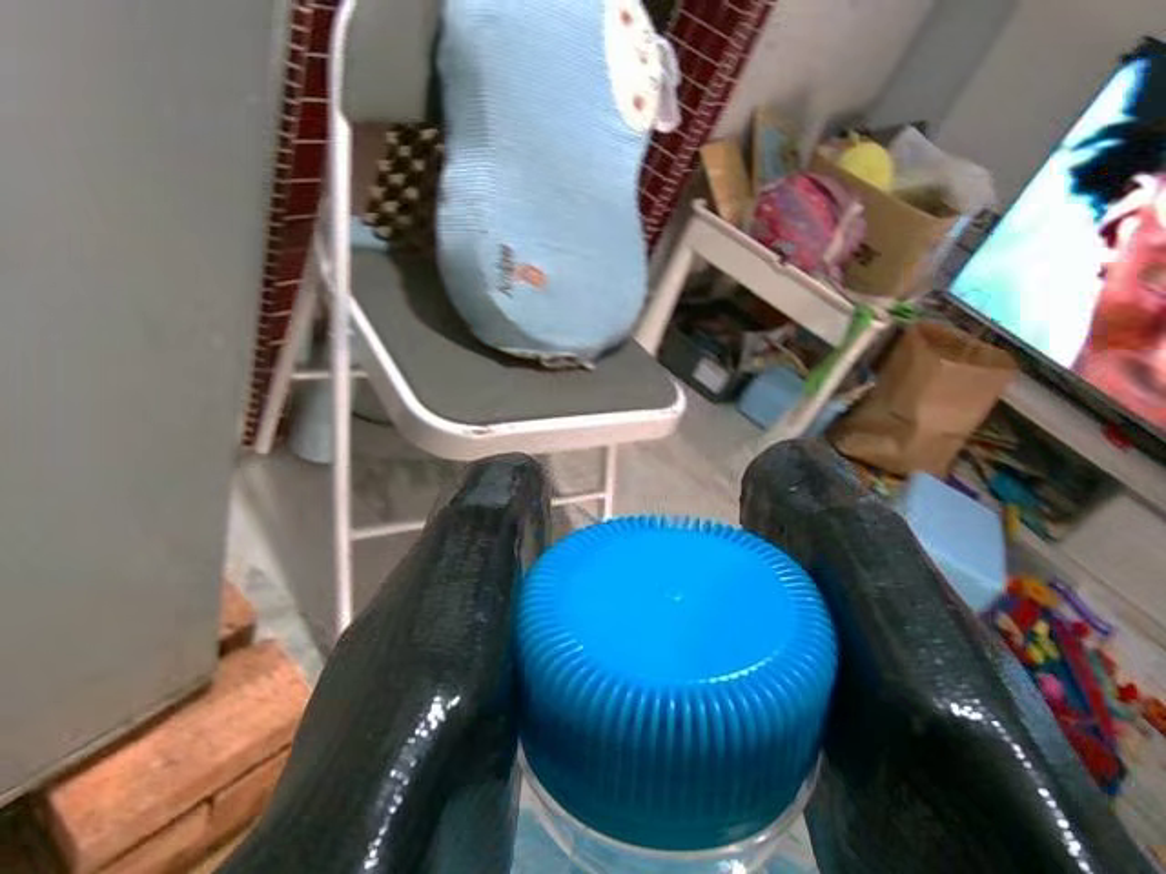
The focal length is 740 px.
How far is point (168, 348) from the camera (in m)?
0.41
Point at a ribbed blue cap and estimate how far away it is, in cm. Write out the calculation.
Pixel: (673, 676)
Opposite edges: (521, 692), (829, 702)
Span in the image = √((829 - 521)² + (702 - 692)²) = 308 px
Real span ≈ 2.7 cm
Distance from the camera = focal length × real span / span in the image = 740 × 2.7 / 308 = 6.5 cm
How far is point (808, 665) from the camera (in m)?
0.06
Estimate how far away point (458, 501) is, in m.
0.08
